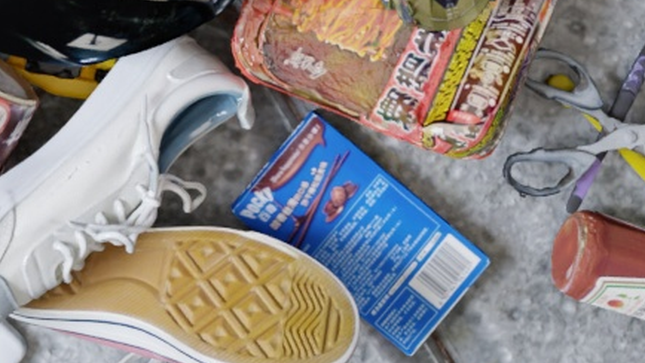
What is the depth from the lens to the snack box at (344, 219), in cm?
90.4
